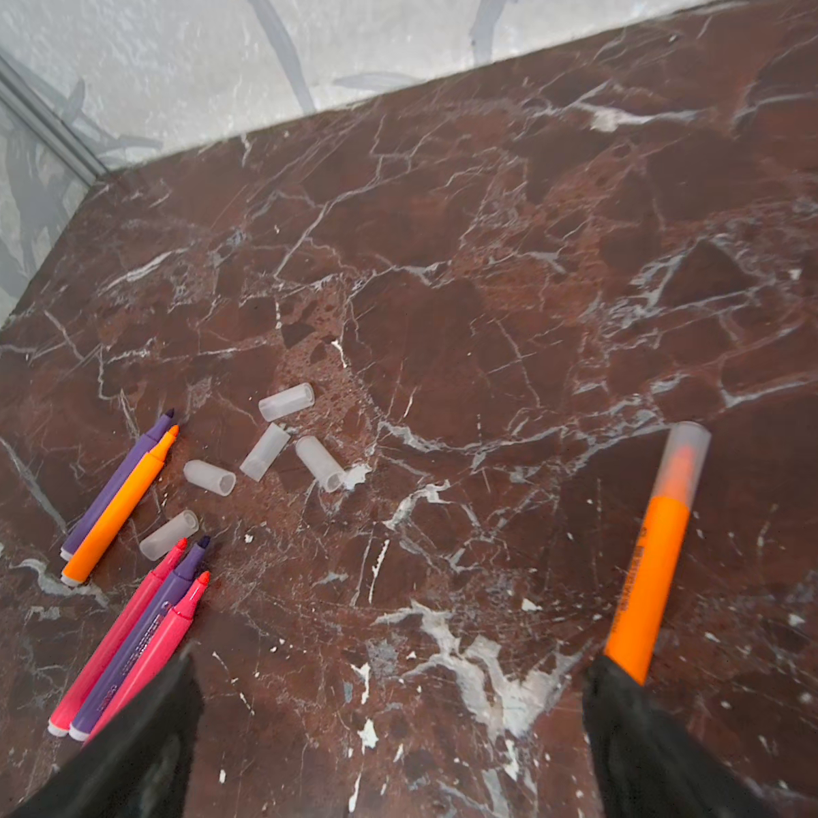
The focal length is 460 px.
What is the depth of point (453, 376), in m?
0.285
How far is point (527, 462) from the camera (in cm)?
24.4
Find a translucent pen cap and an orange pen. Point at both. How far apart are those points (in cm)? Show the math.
Translucent pen cap: at (690, 438), depth ≈ 21.0 cm
Orange pen: at (144, 472), depth ≈ 34.1 cm
Difference across the image ≈ 31.8 cm
Depth difference = 34.1 - 21.0 = 13.1 cm
Distance = √(difference across the image² + depth difference²) = √(31.8² + 13.1²) = 34.4 cm
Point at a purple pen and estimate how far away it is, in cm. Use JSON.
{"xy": [158, 430], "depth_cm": 35.6}
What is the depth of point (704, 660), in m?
0.183
